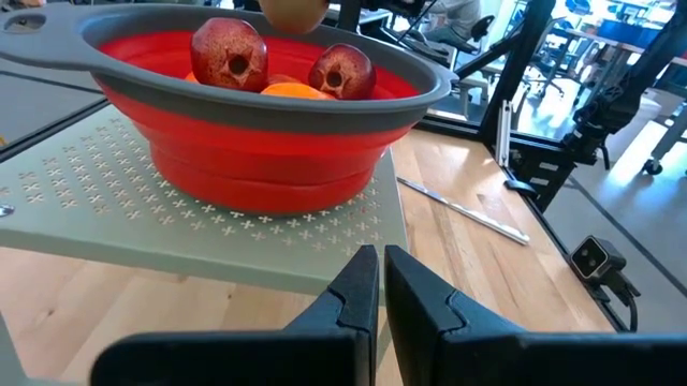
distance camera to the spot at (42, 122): 2.27 m
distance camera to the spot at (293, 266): 0.17 m
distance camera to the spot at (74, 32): 0.14 m
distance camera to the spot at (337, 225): 0.20 m
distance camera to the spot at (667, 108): 3.54 m
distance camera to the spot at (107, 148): 0.22 m
